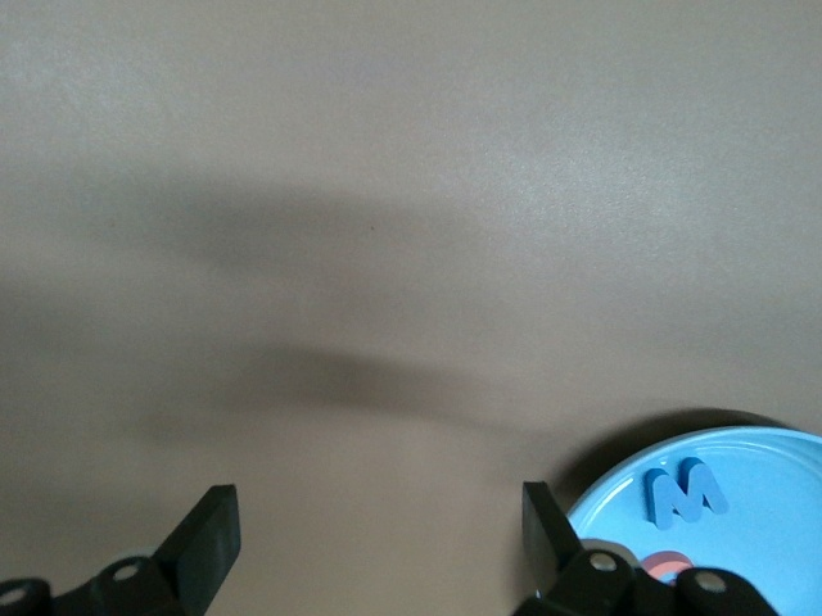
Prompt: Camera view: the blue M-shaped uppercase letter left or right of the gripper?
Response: Right

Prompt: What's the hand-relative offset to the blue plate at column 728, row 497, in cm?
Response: Right by 17.7 cm, then down by 5.0 cm, then forward by 8.8 cm

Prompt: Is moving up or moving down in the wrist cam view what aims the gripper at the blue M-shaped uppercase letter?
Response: Down

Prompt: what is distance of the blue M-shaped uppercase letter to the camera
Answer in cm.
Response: 25.2 cm

